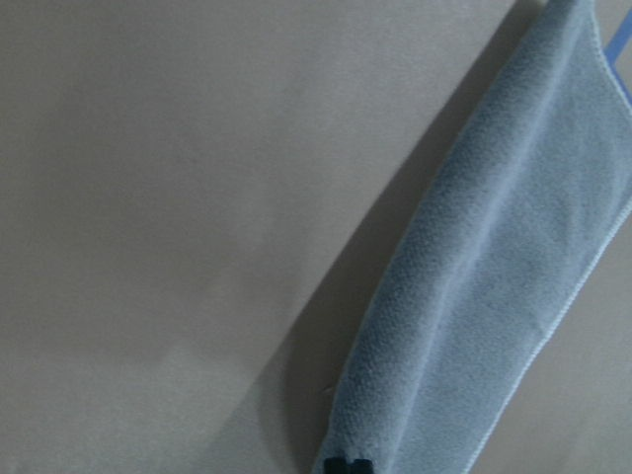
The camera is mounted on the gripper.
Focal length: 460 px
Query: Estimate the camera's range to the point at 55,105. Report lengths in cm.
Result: 14.2 centimetres
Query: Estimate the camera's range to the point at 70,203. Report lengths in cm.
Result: 14.9 centimetres
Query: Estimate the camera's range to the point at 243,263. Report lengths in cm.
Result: 17.5 centimetres
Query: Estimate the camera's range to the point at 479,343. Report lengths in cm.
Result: 22.5 centimetres
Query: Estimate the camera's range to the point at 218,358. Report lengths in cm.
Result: 17.7 centimetres
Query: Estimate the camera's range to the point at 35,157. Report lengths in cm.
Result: 14.3 centimetres
